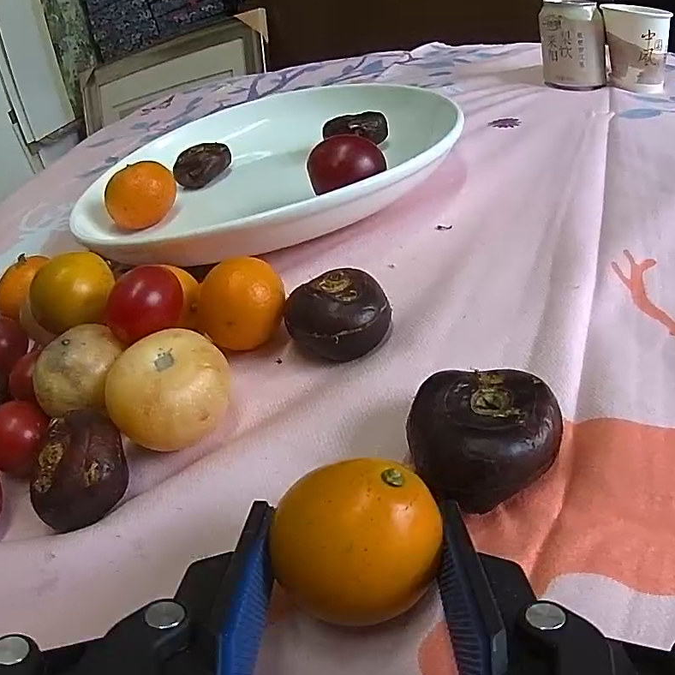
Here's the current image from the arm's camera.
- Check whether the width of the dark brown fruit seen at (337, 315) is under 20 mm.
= No
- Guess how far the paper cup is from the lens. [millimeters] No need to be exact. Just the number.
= 353
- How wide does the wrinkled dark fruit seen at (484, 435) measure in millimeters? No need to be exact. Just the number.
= 41
